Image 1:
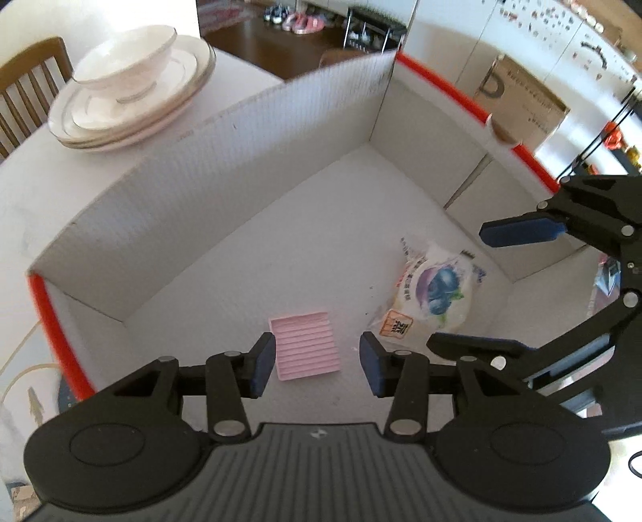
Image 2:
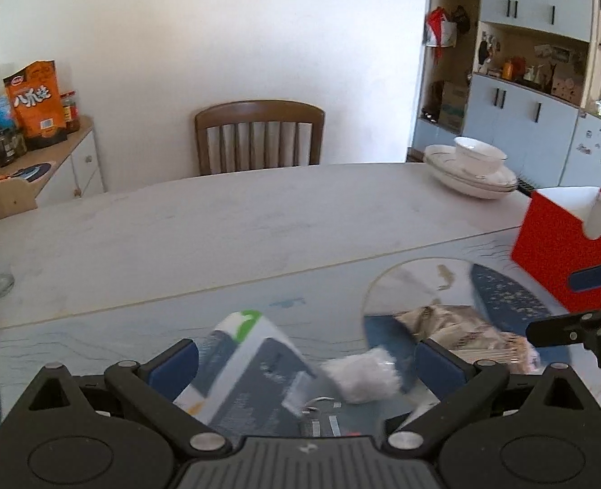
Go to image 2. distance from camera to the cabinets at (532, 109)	1.782 meters
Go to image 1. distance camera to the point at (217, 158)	0.153 meters
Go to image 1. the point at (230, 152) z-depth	0.157 meters
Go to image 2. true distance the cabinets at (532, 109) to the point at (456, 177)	1.973 meters
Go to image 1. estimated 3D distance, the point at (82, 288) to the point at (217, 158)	0.108 meters
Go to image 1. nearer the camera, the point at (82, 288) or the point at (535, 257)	the point at (82, 288)
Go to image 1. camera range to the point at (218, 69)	0.307 meters
